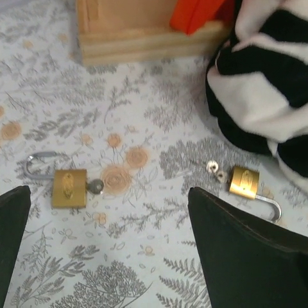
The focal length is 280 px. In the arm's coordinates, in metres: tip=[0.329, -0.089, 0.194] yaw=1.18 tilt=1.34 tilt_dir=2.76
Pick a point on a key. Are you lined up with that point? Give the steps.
Key: at (95, 186)
Spot straight below the gripper: (116, 246)
Offset right in the image ≈ -0.027 m
Offset up in the image ≈ 0.070 m
Image right, in the arm's axes = (cos(yaw), sin(yaw)) = (cos(1.18), sin(1.18)) = (0.381, 0.925)
Image up, in the arm's axes = (-sin(yaw), cos(yaw)) = (-0.925, 0.381)
Move = offset right * image right + offset up * image up = -0.027 * (0.381, 0.925) + 0.070 * (-0.925, 0.381) = (-0.075, 0.002) m
Target = tip + move = (0.329, -0.089) + (-0.075, 0.002) = (0.254, -0.087) m
Length of the move = sqrt((-0.075)^2 + 0.002^2) = 0.075 m
Lined up (within 0.02 m)? 0.075 >= 0.02, so no
